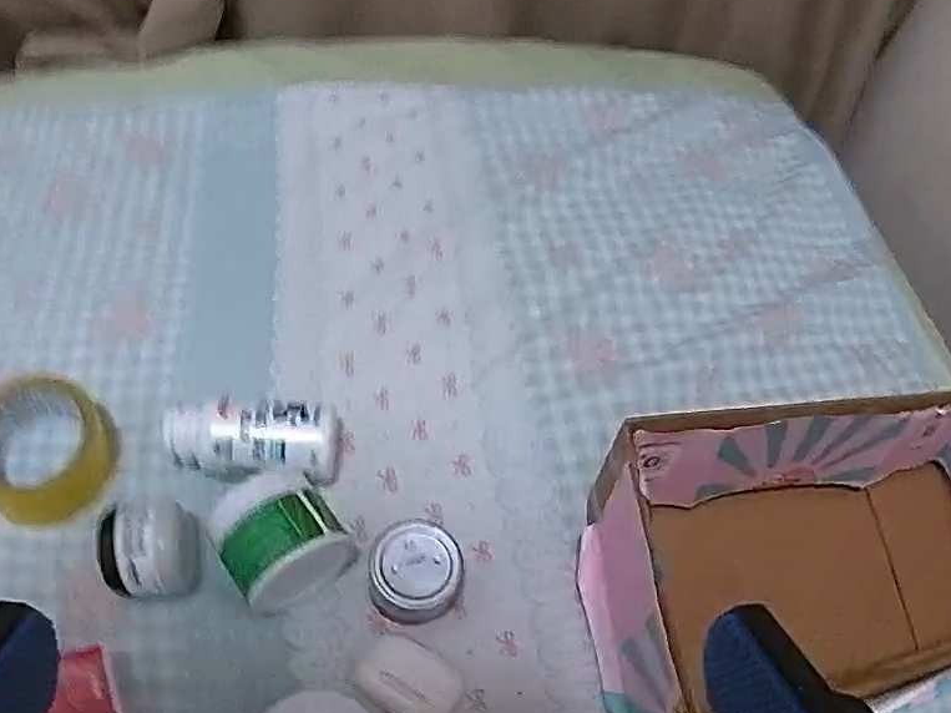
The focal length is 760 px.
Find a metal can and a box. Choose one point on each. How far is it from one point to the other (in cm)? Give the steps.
Metal can: at (413, 564), depth ≈ 41.6 cm
Box: at (898, 530), depth ≈ 44.9 cm
Offset across the image ≈ 35.6 cm
Depth offset = 44.9 - 41.6 = 3.3 cm
Distance = √(offset across the image² + depth offset²) = √(35.6² + 3.3²) = 35.8 cm
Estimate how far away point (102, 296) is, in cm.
56.0
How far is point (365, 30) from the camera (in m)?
0.845
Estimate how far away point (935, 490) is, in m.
0.463
